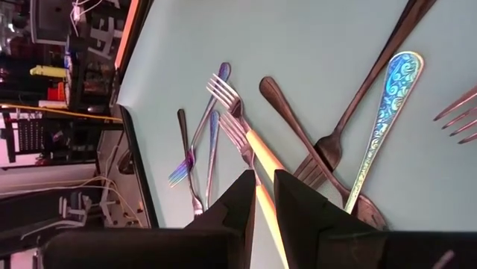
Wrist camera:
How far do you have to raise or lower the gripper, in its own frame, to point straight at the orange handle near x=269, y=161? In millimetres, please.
Shift 47 mm down.
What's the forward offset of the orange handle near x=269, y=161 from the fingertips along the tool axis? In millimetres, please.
It's 118 mm.
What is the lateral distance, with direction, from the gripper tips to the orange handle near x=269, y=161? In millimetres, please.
Something like 18 mm right.
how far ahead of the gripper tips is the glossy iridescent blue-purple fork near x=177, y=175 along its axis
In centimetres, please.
25.2 cm.
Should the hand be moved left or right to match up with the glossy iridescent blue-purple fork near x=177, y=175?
Left.
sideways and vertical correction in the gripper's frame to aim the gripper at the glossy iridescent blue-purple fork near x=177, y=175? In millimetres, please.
It's 114 mm left and 139 mm down.
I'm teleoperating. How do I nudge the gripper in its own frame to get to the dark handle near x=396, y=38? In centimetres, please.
The gripper should go 9.5 cm right, 6.3 cm up and 7.7 cm forward.
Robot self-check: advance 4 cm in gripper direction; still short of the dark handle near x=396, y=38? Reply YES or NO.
YES
